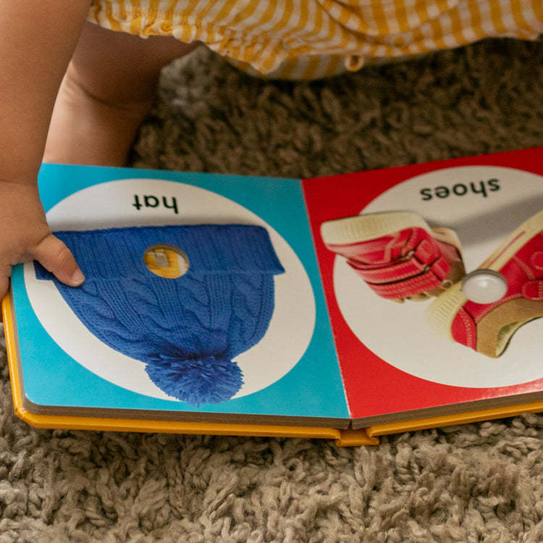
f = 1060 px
Which is nearest the camera out of the spot at (29, 369) and the spot at (473, 145)?
Answer: the spot at (29, 369)
What distance separates the blue book page @ (122, 370) from the camera, in mm?
Answer: 479 mm
If I'm looking through this camera, how far away is the spot at (161, 4), in mm?
Answer: 541 mm
How far is the spot at (90, 302) from me, looking through this camera, in mm?
Answer: 498 mm
